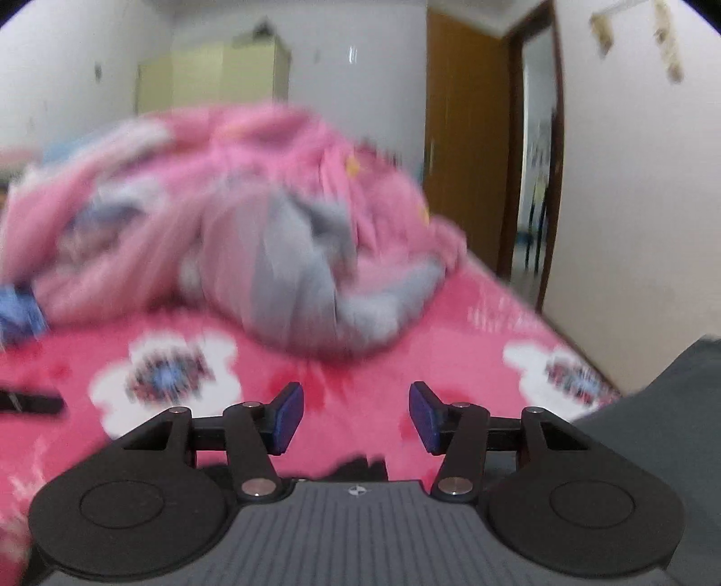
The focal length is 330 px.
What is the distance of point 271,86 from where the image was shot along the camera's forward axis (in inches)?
68.12

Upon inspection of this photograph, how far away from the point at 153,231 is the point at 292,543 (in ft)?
2.02

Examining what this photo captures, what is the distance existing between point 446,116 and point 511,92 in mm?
730

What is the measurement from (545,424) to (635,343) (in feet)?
4.58

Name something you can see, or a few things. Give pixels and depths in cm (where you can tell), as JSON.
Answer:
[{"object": "brown wooden door", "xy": [464, 171], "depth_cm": 208.1}, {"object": "grey cloth mass", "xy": [667, 414]}, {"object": "garment", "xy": [356, 466], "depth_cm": 26.6}]

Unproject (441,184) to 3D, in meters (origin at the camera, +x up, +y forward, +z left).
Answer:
(0.818, 2.045, -0.541)

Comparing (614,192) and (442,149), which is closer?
(614,192)

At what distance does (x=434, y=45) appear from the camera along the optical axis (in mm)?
1646

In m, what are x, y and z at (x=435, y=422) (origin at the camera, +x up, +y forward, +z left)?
(-0.032, 0.091, -0.022)

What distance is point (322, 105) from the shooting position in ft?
6.99

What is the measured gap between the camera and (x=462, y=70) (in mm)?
1783

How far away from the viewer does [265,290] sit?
0.45 metres

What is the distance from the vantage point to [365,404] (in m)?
0.36

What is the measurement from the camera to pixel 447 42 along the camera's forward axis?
1.66m

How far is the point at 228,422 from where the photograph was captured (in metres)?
0.08

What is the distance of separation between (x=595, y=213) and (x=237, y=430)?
67.48 inches

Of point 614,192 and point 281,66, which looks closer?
point 614,192

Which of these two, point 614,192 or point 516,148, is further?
point 516,148
